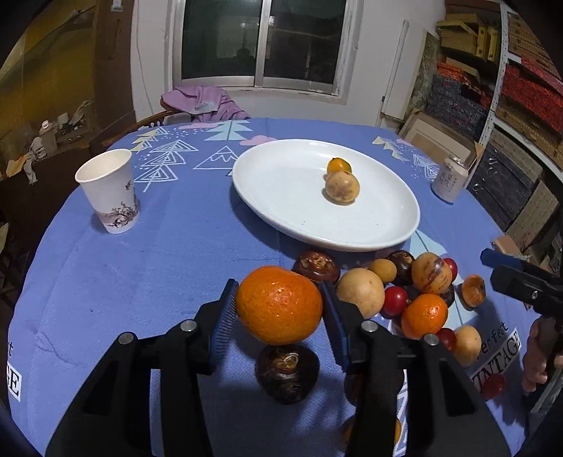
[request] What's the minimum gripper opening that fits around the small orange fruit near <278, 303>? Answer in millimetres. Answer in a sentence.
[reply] The real-world width of the small orange fruit near <278, 303> is close to 44 millimetres.
